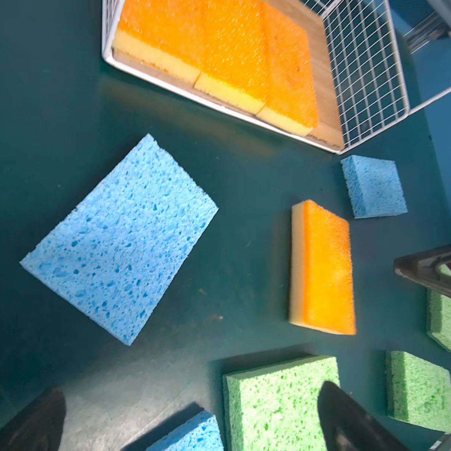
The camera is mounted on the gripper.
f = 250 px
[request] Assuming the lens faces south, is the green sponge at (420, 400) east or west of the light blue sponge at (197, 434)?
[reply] West.
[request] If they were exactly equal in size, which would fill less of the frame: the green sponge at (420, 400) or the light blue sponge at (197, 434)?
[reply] The green sponge.
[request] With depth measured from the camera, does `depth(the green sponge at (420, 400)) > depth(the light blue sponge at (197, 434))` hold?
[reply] Yes.
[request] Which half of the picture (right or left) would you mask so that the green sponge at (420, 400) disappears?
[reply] Right.
